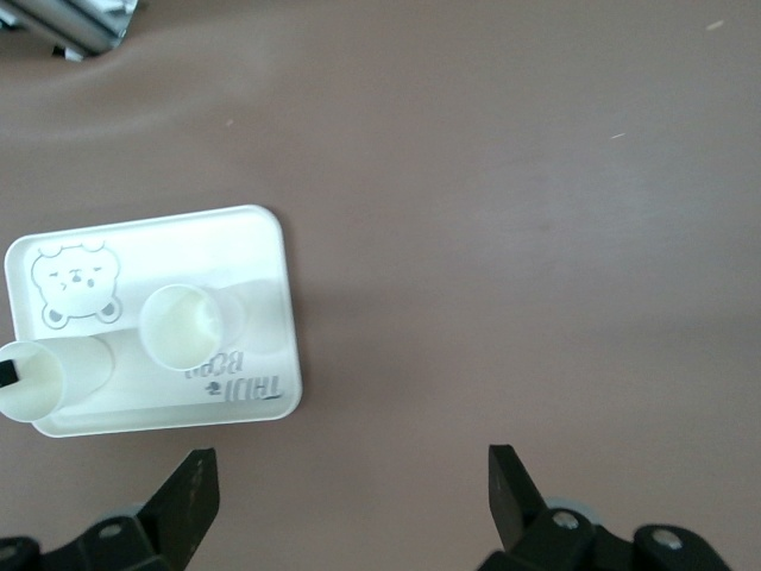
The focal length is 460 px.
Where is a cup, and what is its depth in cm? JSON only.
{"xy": [49, 374], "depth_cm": 41.8}
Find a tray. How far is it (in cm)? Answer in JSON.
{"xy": [77, 282], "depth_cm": 49.1}
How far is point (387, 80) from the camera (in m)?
0.452
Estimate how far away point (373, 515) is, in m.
0.474
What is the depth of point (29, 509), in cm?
51.1
